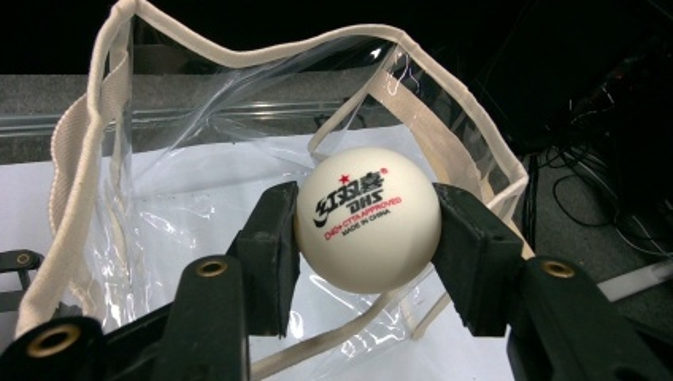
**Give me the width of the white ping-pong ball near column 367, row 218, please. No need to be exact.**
4 centimeters

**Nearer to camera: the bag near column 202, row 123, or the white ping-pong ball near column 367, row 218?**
the white ping-pong ball

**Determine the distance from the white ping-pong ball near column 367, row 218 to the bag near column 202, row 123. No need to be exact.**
25 centimeters

